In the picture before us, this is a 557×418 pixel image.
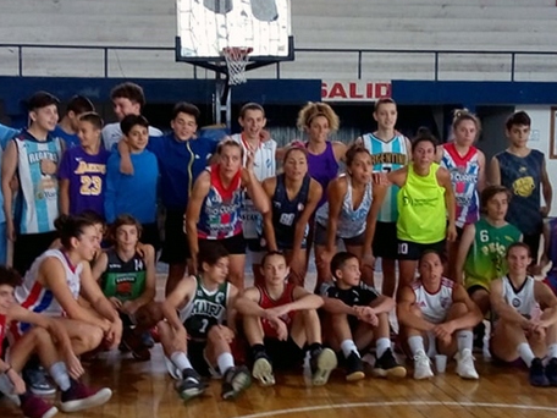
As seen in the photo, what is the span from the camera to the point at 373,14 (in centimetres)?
1894

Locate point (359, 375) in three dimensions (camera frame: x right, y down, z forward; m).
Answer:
(0.49, 1.00, 5.27)

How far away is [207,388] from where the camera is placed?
5.13m

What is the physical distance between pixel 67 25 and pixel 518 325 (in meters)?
14.6

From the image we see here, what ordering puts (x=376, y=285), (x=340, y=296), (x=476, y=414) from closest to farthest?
(x=476, y=414) < (x=340, y=296) < (x=376, y=285)

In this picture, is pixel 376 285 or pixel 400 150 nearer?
pixel 400 150

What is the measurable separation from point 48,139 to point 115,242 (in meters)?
0.93

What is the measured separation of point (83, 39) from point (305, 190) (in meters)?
13.1

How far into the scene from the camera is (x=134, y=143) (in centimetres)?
583

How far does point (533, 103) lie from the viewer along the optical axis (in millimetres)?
16837

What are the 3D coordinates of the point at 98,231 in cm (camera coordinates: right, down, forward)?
(-105, 13, 507)

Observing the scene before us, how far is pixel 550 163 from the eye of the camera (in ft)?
59.6

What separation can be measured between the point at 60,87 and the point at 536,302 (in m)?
11.8

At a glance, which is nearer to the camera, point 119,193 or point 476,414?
point 476,414

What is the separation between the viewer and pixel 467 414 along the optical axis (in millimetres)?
4656

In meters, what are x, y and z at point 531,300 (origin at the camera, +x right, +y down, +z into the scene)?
(1.66, 0.59, 5.71)

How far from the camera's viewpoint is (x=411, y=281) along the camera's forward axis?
6020mm

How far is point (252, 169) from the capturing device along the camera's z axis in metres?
6.18

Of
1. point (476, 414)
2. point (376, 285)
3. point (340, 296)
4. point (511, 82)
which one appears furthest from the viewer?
point (511, 82)

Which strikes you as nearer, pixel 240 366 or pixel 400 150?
pixel 240 366

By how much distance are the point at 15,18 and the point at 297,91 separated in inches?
249

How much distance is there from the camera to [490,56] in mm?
18324

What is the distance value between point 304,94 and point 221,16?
17.3ft
